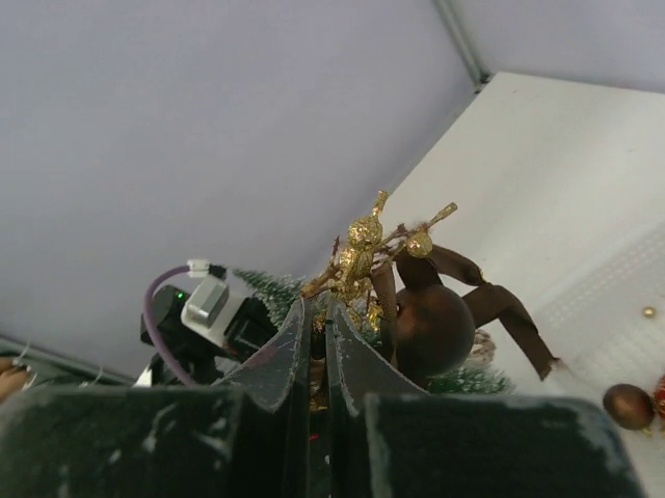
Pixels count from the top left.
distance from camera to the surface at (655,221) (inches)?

about 21.3 inches

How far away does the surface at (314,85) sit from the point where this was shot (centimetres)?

about 77.2 centimetres

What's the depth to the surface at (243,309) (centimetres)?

about 42.9 centimetres

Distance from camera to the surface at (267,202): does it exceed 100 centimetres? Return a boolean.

false

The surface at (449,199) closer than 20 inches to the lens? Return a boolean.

false

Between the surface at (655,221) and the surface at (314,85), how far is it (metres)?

about 0.591 metres

